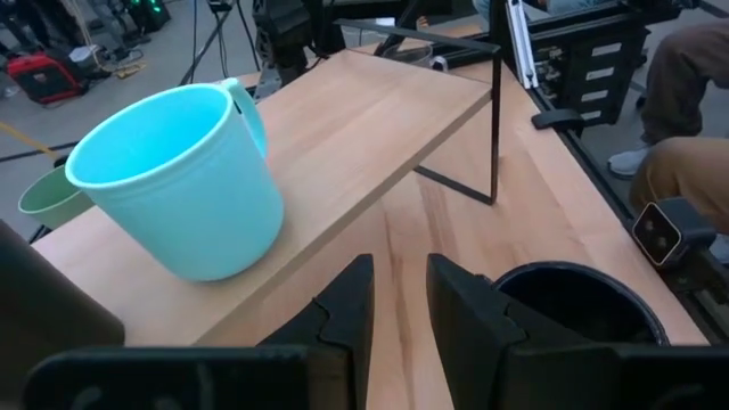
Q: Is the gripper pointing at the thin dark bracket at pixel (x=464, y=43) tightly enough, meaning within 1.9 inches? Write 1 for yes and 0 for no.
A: 0
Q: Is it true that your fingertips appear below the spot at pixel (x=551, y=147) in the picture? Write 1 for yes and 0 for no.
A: 1
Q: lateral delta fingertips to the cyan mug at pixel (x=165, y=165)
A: left by 3.8 inches
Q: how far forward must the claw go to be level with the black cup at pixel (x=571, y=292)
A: 5.0 inches
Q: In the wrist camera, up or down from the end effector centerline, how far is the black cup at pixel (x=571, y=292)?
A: down by 3.5 inches
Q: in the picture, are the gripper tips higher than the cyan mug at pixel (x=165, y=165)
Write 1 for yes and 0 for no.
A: 0
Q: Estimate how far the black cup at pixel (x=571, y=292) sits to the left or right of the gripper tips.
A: right by 5.3 inches
